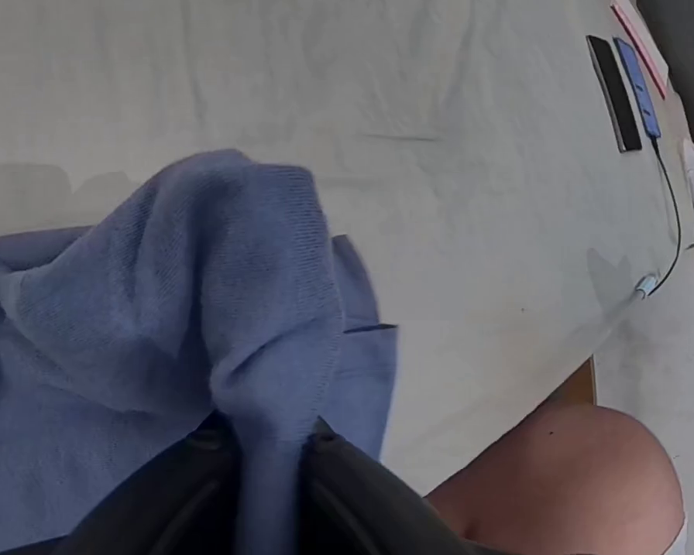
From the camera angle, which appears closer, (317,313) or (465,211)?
(317,313)

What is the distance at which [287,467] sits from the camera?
0.09 meters

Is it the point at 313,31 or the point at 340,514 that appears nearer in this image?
the point at 340,514

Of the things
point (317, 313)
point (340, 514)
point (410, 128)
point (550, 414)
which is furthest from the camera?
point (550, 414)

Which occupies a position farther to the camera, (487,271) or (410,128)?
(487,271)

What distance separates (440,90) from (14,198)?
0.26 m

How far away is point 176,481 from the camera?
0.240ft

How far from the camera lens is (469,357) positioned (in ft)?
0.92

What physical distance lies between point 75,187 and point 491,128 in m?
0.28

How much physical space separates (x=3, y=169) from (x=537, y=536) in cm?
35.3

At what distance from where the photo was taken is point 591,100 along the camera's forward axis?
1.446ft

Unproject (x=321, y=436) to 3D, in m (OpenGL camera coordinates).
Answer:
(-0.005, -0.035, -0.095)

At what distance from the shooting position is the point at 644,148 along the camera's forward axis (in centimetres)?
53.0

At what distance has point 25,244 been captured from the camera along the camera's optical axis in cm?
13.7

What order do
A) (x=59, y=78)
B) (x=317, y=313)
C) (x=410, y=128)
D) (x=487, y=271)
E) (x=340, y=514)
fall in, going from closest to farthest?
(x=340, y=514), (x=317, y=313), (x=59, y=78), (x=410, y=128), (x=487, y=271)

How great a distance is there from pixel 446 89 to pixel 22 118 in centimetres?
26.1

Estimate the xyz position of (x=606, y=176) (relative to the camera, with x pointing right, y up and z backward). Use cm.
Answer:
(29.3, 10.2, -43.5)

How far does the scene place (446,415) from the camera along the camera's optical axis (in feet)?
0.87

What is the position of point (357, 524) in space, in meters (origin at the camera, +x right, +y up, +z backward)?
(0.003, -0.042, -0.068)

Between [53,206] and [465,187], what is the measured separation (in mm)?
243

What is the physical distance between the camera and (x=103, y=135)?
0.16 m

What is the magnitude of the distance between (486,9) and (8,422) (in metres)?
0.44

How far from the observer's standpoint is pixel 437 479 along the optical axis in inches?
10.22
